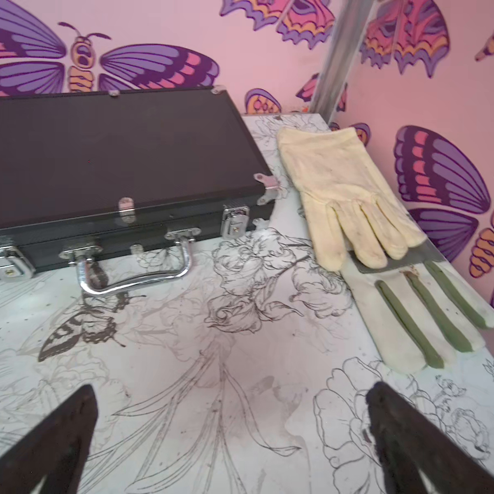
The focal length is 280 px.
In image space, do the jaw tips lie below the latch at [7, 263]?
Yes.
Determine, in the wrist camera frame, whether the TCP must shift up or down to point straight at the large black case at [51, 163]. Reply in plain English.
Up, in its own frame.
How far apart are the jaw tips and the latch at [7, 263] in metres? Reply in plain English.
roughly 0.240 m
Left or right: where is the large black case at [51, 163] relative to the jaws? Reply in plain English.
For the large black case at [51, 163], it's left.
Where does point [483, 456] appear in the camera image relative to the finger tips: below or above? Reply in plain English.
Point [483, 456] appears below the finger tips in the camera image.
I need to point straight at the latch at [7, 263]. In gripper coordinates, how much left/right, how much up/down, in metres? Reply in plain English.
Move the gripper 0.192 m left and 0.032 m down.
